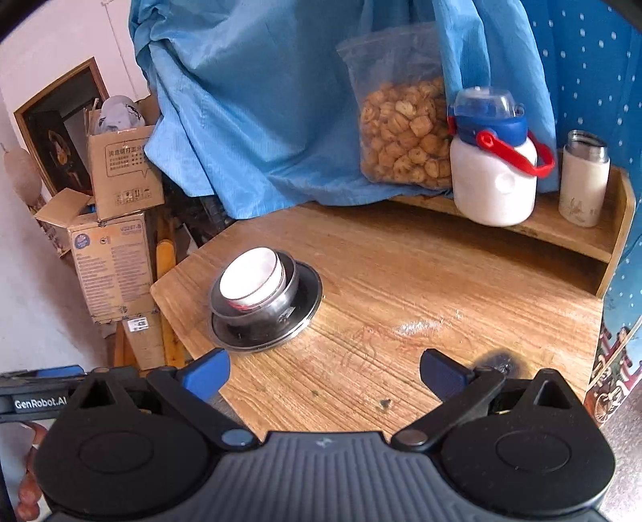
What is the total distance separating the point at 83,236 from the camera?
515 mm

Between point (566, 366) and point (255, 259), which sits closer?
point (566, 366)

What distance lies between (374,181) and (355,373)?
305 millimetres

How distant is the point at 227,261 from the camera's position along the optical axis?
54.4 centimetres

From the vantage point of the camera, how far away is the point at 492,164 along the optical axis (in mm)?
259

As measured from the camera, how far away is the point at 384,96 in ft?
1.197

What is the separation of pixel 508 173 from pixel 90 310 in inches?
35.26

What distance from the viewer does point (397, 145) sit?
0.379m

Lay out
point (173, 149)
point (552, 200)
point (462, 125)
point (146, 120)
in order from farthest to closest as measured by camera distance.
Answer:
point (146, 120) → point (173, 149) → point (552, 200) → point (462, 125)

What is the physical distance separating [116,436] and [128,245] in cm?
69.8

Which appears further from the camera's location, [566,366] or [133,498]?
[566,366]

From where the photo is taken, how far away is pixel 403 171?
0.400 metres

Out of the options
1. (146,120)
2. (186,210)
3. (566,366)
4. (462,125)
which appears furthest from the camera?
(186,210)

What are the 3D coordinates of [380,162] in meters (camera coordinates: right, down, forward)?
(0.083, -0.174, 0.419)

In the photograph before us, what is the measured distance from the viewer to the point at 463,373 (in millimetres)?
91

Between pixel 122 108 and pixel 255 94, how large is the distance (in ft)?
1.182

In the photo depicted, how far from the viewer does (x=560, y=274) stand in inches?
12.13

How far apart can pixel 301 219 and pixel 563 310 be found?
0.485 m

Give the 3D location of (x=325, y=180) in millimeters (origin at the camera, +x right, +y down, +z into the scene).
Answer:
(1, -183, 534)

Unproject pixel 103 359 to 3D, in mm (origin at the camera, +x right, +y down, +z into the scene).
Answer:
(-1404, 512, 1450)

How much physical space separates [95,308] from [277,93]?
0.676 metres

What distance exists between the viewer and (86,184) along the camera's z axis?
2481 mm

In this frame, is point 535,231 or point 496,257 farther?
point 496,257
